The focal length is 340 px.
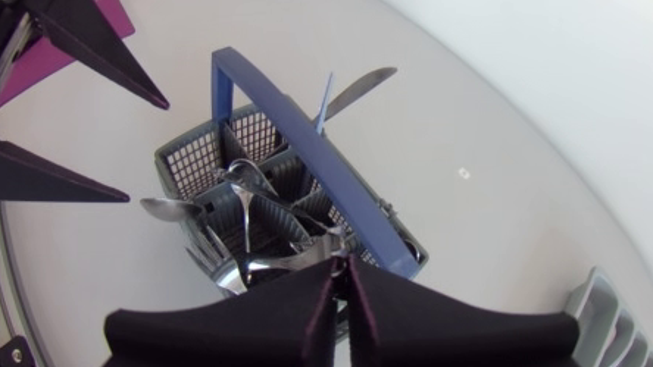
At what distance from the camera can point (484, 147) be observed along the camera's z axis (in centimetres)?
53.2

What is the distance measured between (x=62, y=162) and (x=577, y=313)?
29.17 inches

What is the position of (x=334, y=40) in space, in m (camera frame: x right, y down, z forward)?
(0.013, -0.277, 0.607)

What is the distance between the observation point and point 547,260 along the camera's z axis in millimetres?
433

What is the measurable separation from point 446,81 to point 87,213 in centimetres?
64.6

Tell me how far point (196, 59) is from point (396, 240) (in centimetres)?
49.2

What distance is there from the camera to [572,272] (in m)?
0.429

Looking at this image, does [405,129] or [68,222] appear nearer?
[68,222]

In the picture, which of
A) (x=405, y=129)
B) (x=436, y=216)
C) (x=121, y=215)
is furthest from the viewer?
(x=405, y=129)

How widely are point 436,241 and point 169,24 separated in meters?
0.616

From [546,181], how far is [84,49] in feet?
2.161

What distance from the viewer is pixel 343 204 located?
17.4cm

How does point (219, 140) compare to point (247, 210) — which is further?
point (219, 140)

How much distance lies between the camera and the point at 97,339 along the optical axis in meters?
0.275

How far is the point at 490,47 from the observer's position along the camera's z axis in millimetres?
601

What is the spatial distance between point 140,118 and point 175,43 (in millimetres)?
185

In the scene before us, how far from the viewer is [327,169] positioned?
0.592ft

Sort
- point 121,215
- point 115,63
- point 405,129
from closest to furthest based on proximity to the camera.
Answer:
point 115,63, point 121,215, point 405,129

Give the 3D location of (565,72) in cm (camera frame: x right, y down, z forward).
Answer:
(45.6, -21.3, 49.7)

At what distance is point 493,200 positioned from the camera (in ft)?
1.555

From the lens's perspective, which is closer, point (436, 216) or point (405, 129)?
point (436, 216)

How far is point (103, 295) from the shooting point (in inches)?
11.90

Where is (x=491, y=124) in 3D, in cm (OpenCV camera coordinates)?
(31.1, -11.2, 57.0)
